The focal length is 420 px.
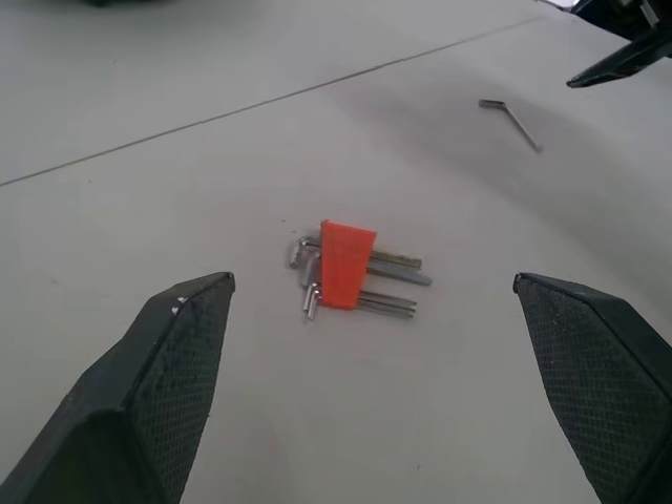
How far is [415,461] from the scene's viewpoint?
13.8 centimetres

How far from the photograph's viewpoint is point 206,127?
267 mm

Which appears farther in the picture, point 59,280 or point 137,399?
point 59,280

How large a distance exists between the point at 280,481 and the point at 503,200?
0.758 feet

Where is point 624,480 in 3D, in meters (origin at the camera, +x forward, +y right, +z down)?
(0.064, 0.044, 0.035)

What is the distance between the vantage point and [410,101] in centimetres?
33.8

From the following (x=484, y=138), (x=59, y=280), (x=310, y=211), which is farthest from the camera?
(x=484, y=138)

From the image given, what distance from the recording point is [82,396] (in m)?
0.056

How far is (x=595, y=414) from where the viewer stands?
0.071 m

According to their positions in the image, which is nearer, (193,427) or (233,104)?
(193,427)

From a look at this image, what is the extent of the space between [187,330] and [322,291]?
0.124m

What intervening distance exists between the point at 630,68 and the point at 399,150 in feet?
0.479

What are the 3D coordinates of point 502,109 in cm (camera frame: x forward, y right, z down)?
(36.0, 14.3, -12.6)

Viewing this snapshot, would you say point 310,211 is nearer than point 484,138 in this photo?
Yes

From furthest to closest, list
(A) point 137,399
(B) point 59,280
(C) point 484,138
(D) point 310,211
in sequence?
(C) point 484,138 → (D) point 310,211 → (B) point 59,280 → (A) point 137,399

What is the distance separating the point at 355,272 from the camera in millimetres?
203

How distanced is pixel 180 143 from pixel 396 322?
0.557ft

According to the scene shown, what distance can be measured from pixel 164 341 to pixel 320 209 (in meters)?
0.176

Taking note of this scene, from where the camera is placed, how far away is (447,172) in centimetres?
28.2

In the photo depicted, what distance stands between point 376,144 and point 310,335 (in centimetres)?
16.0

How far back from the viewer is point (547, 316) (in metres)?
0.088

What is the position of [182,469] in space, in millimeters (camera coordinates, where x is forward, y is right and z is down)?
(68, -26, 36)

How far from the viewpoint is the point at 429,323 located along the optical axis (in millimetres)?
196
